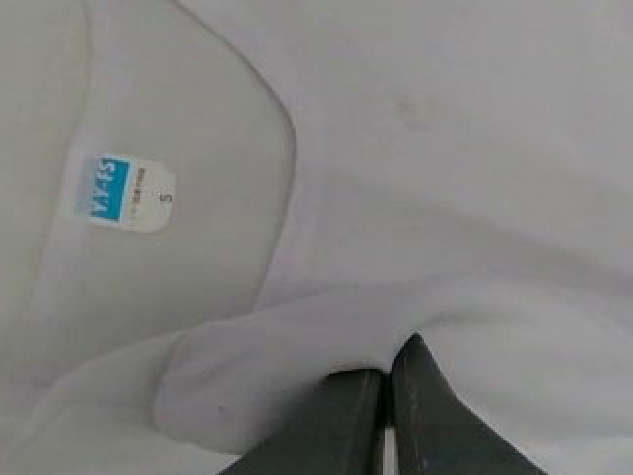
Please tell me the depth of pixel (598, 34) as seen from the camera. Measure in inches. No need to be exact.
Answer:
Around 11 inches.
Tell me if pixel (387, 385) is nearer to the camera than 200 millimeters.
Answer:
Yes.
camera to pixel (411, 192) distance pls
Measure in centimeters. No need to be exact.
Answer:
Around 26 centimeters.
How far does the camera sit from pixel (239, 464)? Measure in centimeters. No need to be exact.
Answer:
Around 9 centimeters.
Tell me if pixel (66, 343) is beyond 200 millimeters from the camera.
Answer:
Yes.
